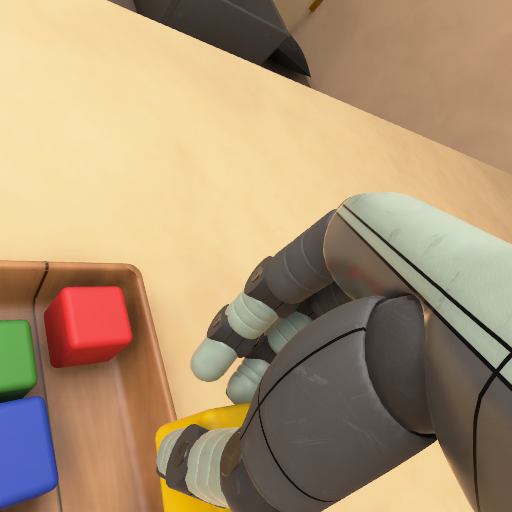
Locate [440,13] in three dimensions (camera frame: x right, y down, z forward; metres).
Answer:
(1.161, -1.526, 2.833)

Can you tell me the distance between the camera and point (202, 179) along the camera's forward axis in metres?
0.60

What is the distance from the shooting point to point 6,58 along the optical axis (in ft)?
1.60

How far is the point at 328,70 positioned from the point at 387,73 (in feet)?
1.74

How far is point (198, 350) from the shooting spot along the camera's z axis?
0.676 ft

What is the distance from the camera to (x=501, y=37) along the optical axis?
2.58 metres

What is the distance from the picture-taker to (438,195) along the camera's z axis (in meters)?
1.18

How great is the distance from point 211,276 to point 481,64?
2.79 m

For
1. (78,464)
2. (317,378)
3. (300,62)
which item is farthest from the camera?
(300,62)

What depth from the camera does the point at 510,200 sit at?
1.69 metres

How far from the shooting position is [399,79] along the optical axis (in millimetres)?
3029

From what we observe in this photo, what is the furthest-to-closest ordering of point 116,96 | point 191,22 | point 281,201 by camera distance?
1. point 191,22
2. point 281,201
3. point 116,96

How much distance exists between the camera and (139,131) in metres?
0.57

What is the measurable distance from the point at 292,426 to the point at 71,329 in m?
0.27

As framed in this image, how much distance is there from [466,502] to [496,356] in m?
0.67

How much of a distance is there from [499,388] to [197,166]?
0.57m

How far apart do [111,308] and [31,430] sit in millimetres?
100

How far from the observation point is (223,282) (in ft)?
1.72

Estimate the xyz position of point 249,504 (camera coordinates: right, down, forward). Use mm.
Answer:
(-2, 62, 112)

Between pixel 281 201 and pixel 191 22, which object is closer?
pixel 281 201

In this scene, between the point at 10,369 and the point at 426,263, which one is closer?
the point at 426,263

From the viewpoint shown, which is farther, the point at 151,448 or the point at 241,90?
the point at 241,90

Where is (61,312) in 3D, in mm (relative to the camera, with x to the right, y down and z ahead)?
(-144, 42, 333)
